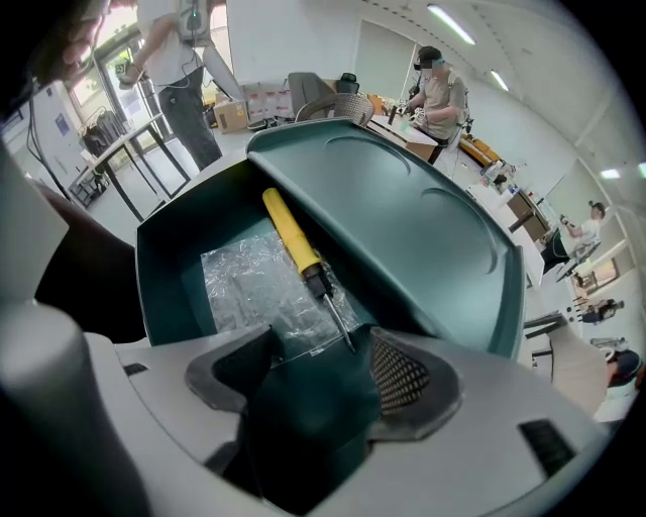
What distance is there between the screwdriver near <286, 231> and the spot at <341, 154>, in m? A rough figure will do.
Somewhere around 0.08 m.

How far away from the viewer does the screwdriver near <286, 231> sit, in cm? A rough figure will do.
12 cm from the camera.

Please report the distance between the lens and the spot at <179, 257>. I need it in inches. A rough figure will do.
Approximately 5 in.

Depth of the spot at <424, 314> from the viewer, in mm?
The camera is 62 mm from the spot at <424, 314>.

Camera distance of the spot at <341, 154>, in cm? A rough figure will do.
I'd estimate 12 cm.

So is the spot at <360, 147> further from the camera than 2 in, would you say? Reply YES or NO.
YES

